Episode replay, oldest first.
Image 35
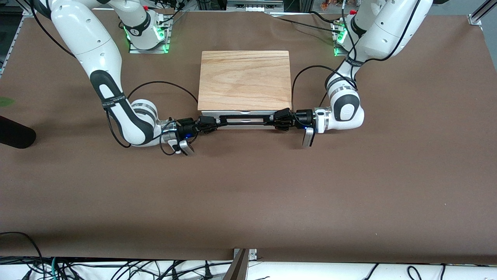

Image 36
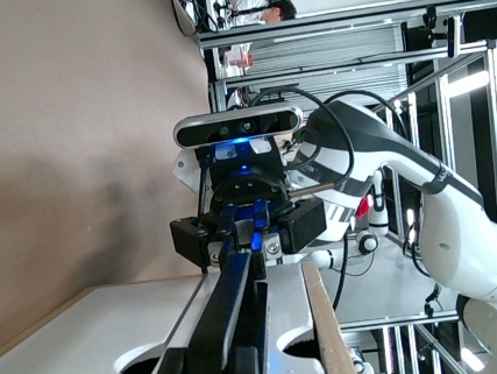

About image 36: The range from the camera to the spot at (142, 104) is sixty-eight centimetres.
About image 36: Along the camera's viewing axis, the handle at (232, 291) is nineteen centimetres out.
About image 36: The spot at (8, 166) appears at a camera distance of thirty-one centimetres.
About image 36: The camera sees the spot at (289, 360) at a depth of twenty-one centimetres.
